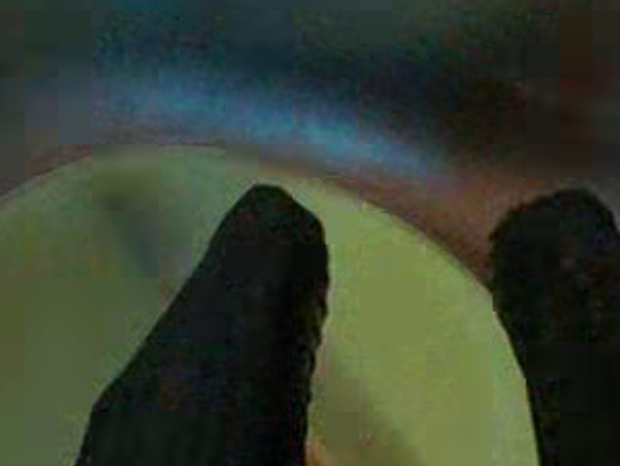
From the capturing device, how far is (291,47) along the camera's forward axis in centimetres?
31.6

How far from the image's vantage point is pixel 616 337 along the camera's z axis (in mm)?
71

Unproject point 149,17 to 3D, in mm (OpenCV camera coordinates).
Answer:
(-60, -80, 311)

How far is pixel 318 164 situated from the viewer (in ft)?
1.096

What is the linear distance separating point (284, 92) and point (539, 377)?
0.258m

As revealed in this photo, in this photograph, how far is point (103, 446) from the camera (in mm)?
65

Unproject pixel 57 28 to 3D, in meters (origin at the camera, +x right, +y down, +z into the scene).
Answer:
(-0.092, -0.075, 0.305)

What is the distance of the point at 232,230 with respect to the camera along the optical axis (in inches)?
3.51

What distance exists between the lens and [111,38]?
1.032ft

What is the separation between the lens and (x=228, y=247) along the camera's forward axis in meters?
0.086

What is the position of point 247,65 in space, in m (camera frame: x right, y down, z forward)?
(-0.024, -0.065, 0.324)

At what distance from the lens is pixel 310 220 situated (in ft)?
0.318

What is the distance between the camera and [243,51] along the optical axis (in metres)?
0.320
